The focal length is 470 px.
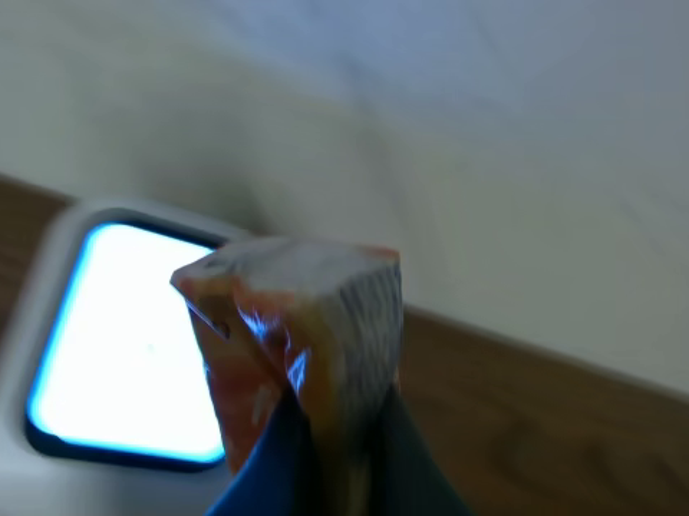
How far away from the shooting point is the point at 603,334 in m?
0.320

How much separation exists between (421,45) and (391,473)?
0.150 metres

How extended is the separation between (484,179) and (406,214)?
4.0 cm

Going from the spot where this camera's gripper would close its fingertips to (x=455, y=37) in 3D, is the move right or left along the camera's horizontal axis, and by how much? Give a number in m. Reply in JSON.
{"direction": "right", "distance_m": 0.041}

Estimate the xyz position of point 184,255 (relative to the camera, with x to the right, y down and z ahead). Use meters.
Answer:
(-0.062, -0.001, 0.181)

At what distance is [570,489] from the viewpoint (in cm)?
30.3

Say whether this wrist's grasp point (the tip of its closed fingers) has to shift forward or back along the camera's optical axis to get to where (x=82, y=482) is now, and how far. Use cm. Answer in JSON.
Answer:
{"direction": "forward", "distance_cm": 4.2}

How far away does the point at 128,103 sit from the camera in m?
0.188

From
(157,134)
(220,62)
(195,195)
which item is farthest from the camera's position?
(195,195)

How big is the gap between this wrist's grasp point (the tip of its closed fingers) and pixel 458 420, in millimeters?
221

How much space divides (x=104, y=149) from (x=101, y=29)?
5.7cm

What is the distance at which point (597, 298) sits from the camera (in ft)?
0.941

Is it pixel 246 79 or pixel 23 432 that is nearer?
pixel 23 432

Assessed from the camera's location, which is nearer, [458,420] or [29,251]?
[29,251]

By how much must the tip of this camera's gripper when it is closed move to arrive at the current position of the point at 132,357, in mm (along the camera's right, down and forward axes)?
(-70, -1, 61)

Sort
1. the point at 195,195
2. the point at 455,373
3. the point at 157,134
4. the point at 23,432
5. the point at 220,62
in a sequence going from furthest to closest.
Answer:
the point at 455,373, the point at 195,195, the point at 157,134, the point at 220,62, the point at 23,432

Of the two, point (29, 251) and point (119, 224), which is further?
point (29, 251)

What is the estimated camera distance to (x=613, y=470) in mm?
330

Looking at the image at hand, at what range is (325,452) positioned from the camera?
0.082 metres

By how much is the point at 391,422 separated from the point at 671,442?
1.343 feet

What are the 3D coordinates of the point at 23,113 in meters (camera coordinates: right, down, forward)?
(-0.135, -0.061, 0.192)

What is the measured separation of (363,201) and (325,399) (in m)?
0.156

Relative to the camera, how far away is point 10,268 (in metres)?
0.224

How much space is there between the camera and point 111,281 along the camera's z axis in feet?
0.537

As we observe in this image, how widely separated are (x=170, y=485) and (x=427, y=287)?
0.587 feet

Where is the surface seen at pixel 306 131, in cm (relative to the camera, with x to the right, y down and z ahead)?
(-1.6, -5.4, 19.6)

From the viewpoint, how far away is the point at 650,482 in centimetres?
34.0
